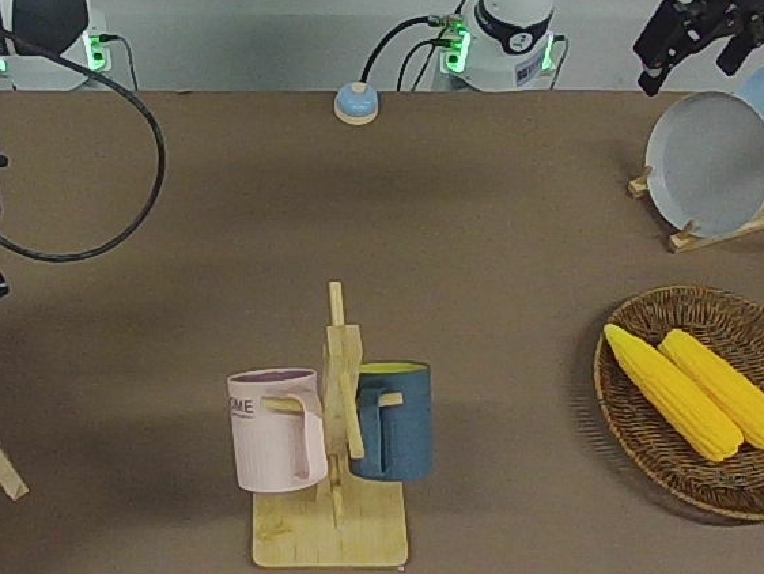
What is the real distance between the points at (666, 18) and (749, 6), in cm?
6.2
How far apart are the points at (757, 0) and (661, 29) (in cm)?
7.4
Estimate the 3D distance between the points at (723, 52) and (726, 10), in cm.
10.8
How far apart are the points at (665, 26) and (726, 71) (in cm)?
14.0
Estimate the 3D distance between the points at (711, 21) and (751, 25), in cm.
4.3
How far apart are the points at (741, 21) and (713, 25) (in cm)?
3.4
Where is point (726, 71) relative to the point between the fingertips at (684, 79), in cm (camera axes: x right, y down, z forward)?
4.4, -0.9, 0.6
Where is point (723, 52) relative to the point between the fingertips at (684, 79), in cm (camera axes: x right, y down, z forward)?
3.9, -2.7, 0.2
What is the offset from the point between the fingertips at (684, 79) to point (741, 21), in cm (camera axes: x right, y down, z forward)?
1.7, -3.8, -6.9
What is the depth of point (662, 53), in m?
0.727
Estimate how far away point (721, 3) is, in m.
0.702
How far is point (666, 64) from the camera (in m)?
0.744
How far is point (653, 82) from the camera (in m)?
0.773
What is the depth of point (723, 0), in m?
0.691
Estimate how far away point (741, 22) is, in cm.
73.3
